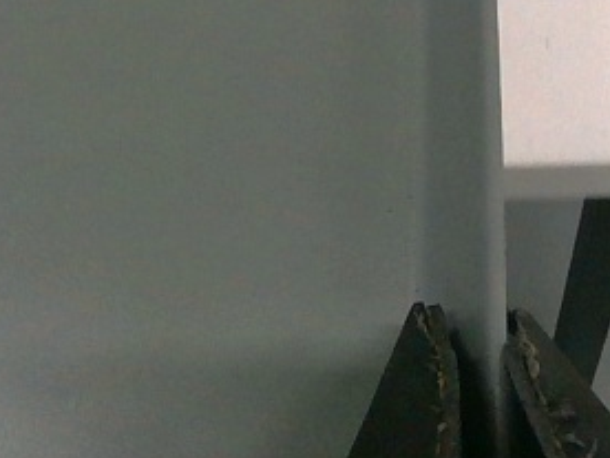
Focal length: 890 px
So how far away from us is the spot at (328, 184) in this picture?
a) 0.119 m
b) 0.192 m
a
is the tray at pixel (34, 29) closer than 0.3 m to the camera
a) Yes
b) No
a
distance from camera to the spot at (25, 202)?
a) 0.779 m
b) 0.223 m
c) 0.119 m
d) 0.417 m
c
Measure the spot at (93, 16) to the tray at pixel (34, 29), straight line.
0.009 m
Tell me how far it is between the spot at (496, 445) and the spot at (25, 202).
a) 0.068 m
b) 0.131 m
a
